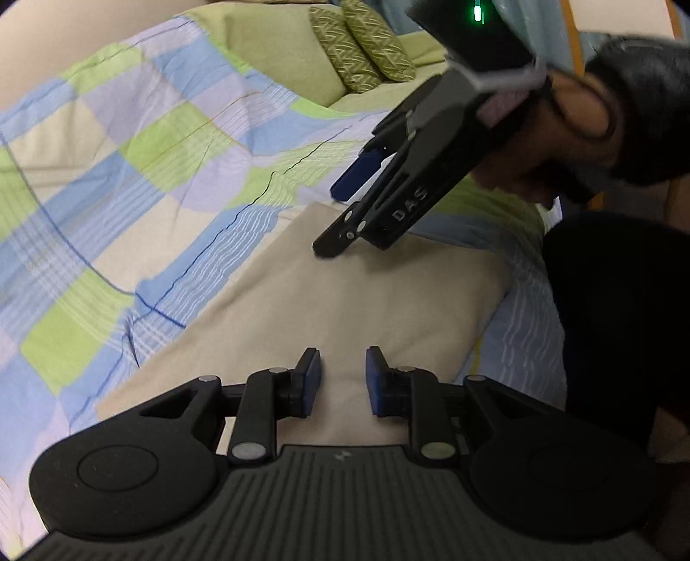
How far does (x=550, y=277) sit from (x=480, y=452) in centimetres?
22.0

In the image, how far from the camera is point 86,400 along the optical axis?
21.4 centimetres

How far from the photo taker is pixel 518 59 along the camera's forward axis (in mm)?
99

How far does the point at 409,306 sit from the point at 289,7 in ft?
3.598

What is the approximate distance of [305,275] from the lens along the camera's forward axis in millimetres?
221

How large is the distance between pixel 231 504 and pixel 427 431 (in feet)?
0.148

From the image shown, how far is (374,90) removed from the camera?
91.8cm

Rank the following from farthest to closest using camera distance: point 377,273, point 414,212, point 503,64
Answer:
point 377,273
point 414,212
point 503,64

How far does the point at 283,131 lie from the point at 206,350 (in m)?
0.509

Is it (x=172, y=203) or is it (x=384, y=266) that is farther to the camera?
(x=172, y=203)

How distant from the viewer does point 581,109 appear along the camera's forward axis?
0.112m

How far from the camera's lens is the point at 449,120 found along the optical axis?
130mm

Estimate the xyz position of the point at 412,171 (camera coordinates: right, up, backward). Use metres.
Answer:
(0.032, 0.052, -0.144)

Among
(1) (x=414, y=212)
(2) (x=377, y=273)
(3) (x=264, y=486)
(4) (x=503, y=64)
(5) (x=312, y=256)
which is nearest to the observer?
(3) (x=264, y=486)

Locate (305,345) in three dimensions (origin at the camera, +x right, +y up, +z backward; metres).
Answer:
(-0.023, -0.036, -0.180)

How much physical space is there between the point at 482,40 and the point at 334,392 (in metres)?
0.179

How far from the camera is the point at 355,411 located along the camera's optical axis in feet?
0.473

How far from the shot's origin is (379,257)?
0.692 feet

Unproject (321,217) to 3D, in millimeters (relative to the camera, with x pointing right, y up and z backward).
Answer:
(-19, 52, -257)

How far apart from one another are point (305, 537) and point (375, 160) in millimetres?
248

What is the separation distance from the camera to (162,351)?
0.211 meters

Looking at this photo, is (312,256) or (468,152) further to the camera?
(312,256)

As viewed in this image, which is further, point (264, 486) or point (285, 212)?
point (285, 212)
